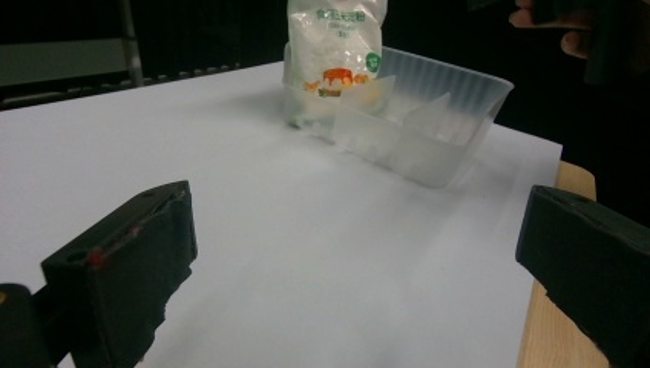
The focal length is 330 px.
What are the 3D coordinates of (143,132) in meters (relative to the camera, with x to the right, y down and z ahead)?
(-0.192, -0.055, 0.350)

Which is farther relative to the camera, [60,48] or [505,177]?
[60,48]

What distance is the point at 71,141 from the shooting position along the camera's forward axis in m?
0.315

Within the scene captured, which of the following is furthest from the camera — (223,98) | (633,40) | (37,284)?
(223,98)

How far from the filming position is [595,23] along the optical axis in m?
0.271

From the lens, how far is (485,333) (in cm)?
20.0

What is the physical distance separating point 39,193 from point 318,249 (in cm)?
21.5

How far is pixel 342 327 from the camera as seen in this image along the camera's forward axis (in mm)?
191

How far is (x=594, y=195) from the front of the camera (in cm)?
40.3

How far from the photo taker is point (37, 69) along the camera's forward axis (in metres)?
1.352

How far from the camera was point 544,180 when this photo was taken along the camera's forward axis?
38.3cm

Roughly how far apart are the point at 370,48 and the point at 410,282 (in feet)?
0.993

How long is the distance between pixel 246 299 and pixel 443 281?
0.439ft

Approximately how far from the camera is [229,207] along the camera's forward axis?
26.6 centimetres

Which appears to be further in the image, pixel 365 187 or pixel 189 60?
pixel 189 60

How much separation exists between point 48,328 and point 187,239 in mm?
35

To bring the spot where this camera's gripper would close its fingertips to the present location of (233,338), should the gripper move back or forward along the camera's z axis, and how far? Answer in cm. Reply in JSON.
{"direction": "forward", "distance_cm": 6.3}

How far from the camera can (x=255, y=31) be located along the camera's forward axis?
4.883 feet

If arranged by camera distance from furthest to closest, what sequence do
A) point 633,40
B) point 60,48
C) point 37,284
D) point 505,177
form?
point 60,48, point 505,177, point 633,40, point 37,284

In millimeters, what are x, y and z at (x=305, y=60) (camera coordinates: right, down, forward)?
(-23, -145, 390)

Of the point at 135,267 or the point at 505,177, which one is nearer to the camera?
the point at 135,267

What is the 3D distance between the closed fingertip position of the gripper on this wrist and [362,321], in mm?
111

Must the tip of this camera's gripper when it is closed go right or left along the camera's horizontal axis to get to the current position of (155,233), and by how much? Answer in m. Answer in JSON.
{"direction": "left", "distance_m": 0.047}

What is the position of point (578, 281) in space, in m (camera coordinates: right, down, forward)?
(0.052, 0.020, 0.068)

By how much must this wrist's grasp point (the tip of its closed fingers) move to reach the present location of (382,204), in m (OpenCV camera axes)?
(0.042, 0.011, 0.185)

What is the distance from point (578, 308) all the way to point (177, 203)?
0.093 metres
